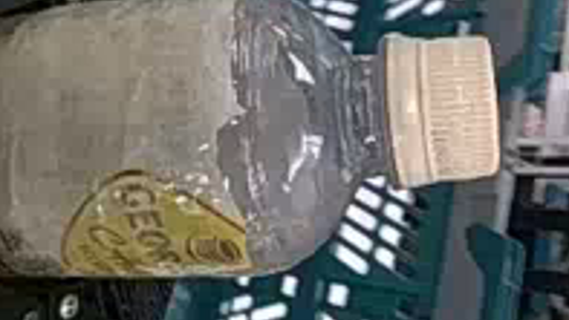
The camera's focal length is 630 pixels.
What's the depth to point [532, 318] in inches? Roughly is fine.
82 inches
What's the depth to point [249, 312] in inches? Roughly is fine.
18 inches
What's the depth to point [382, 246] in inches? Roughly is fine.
15 inches
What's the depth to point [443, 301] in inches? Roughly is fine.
13 inches
